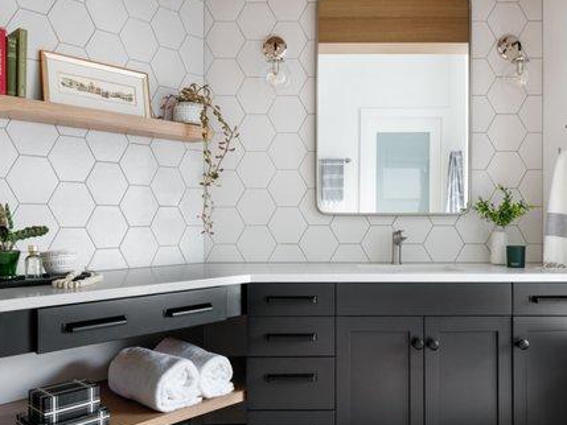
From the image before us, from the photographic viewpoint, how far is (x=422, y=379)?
227 centimetres

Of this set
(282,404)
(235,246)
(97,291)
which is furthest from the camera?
(235,246)

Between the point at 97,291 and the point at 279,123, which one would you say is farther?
the point at 279,123

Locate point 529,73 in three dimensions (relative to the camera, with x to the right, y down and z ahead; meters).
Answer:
(1.25, -0.71, 2.92)

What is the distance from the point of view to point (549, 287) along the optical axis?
7.53 feet

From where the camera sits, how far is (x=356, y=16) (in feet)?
9.54

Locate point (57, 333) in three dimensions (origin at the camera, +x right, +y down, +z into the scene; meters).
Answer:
(-0.70, 0.37, 1.71)

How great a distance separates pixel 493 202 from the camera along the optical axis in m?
2.91

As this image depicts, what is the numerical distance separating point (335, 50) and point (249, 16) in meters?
0.47

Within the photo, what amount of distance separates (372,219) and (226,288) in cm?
102

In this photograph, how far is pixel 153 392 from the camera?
2.00 metres

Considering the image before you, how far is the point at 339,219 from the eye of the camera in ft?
9.54

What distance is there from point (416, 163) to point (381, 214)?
0.32 m

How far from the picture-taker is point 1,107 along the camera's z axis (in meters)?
1.95

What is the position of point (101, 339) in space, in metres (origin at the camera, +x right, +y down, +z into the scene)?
(-0.60, 0.42, 1.81)

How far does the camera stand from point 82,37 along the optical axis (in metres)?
2.41

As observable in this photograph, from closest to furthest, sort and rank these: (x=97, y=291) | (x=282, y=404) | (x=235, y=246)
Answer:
(x=97, y=291), (x=282, y=404), (x=235, y=246)

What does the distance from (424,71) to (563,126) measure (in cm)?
71

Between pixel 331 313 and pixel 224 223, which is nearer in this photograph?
pixel 331 313

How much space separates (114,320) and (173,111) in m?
1.13

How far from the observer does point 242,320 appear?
2.60m

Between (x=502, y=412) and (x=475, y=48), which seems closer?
(x=502, y=412)

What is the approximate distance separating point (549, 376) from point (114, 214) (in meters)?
1.96
